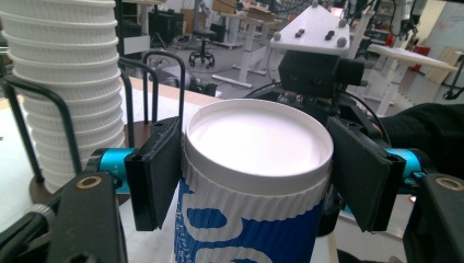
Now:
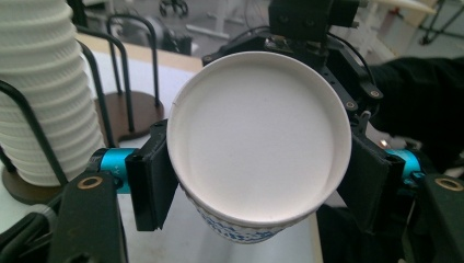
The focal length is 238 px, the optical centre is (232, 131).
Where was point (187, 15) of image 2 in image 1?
[213, 66]
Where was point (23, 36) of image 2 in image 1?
[78, 56]
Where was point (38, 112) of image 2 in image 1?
[76, 123]
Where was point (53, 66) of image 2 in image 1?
[95, 83]
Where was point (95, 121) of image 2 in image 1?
[122, 140]
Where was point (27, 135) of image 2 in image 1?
[62, 144]
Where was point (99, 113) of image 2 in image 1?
[125, 138]
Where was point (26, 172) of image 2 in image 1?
[52, 183]
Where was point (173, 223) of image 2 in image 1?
hidden
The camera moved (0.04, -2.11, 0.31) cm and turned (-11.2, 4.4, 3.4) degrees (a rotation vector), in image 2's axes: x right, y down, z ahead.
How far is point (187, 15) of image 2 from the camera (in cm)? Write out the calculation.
In image 1: (213, 66)
Lens distortion: small
Without the rotation = (213, 66) rotated by (11.2, -4.4, -3.4) degrees = (187, 13)
Shift in y = 13 − 15 = -2 px, too small to triangulate
Estimated depth ≈ 303.4 cm
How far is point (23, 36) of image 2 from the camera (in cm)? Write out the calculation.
In image 1: (78, 56)
Lens distortion: small
Without the rotation = (78, 56) rotated by (11.2, -4.4, -3.4) degrees = (29, 6)
Shift in y = 6 − 36 = -30 px
Pixels from centre = 6 − 131 = -125 px
Depth = (focal length × move down − pixels from centre × move ahead) / shift = (238 × (-2.11) − (-125) × 0.31) / (-30) = (-502.18 − (-38.75)) / (-30) = -463.43 / (-30) = 15.4 cm
